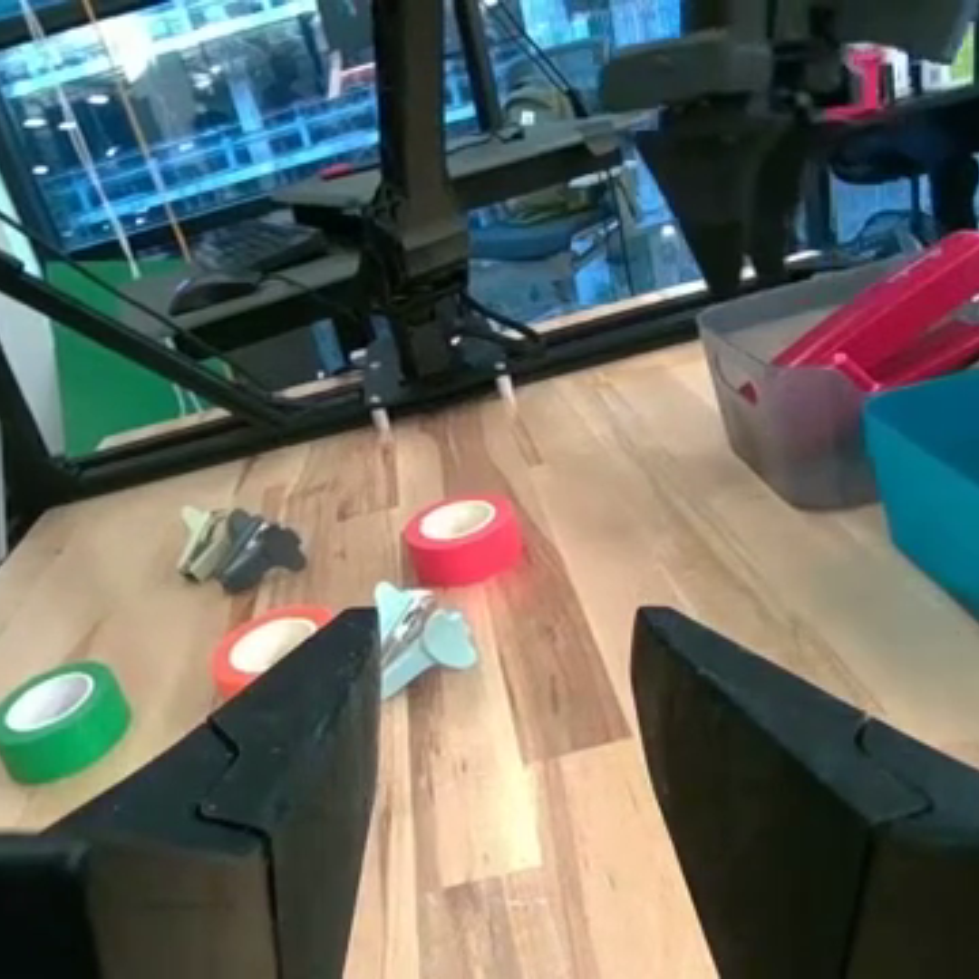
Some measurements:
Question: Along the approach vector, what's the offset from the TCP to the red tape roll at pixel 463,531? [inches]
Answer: 14.0 inches

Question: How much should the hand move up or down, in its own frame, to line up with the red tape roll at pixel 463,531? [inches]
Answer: down 5.4 inches

